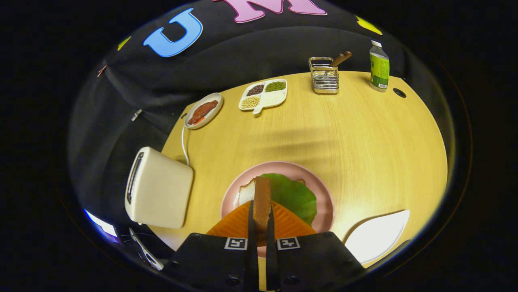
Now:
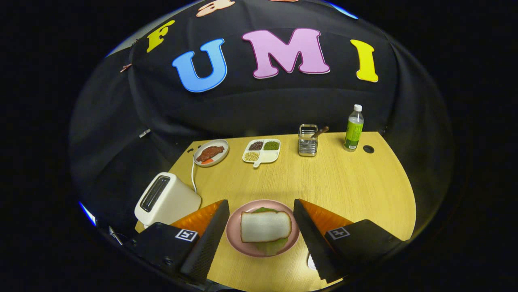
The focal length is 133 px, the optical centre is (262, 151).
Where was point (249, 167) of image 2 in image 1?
[249, 116]
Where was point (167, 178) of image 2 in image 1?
[143, 154]
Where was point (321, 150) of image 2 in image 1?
[344, 87]
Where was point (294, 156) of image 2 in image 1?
[309, 94]
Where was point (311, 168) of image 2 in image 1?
[336, 108]
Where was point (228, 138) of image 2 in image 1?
[223, 90]
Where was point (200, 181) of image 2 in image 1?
[193, 147]
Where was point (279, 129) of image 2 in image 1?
[283, 71]
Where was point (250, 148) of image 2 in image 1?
[248, 94]
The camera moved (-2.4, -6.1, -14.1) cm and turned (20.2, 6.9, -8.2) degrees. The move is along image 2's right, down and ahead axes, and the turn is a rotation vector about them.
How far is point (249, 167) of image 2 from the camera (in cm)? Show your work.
Match in image 1: (249, 116)
Lens distortion: too large to triangulate
Depth: about 53.0 cm
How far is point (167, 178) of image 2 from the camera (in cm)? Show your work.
Match in image 1: (143, 154)
Lens distortion: too large to triangulate
Depth: about 31.5 cm
